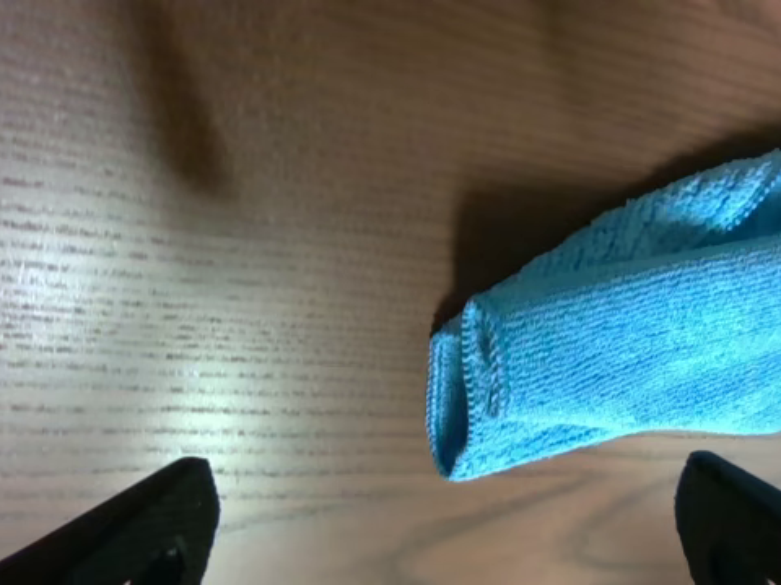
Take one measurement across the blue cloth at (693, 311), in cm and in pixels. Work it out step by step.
True size ~ 8.5 cm
Opposite edges: (674, 184), (712, 431)
Size in the image = sqrt((712 - 674)**2 + (431 - 184)**2) = 250 px
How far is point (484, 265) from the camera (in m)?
0.166
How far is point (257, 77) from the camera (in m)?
0.122
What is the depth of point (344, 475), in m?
0.182
